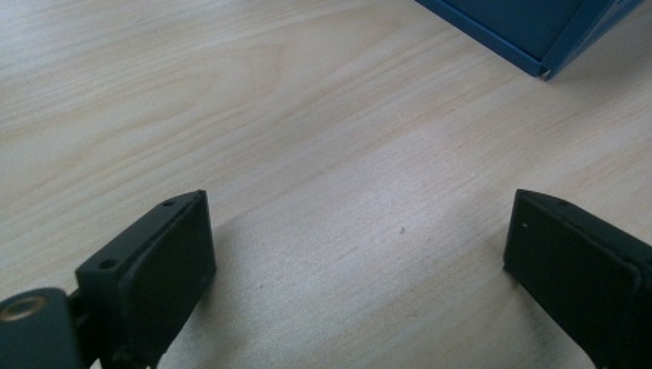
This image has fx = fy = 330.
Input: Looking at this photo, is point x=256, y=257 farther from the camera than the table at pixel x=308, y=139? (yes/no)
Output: No
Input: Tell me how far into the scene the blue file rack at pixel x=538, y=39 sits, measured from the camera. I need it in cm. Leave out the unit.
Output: 13.2
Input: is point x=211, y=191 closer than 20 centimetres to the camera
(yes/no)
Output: Yes
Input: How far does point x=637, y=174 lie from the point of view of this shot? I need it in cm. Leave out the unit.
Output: 11.6
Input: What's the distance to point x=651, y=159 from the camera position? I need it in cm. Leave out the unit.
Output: 11.9
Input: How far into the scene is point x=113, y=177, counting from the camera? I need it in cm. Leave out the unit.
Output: 11.7
